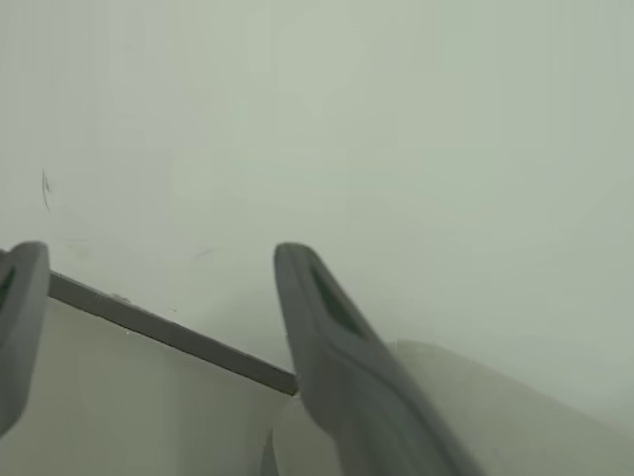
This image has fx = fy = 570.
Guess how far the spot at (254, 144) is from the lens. Approx. 832 mm.
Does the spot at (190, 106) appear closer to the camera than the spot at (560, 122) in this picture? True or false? True.
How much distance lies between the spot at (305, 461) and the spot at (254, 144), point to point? Approx. 434 mm.
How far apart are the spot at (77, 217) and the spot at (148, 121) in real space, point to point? Approx. 192 mm.
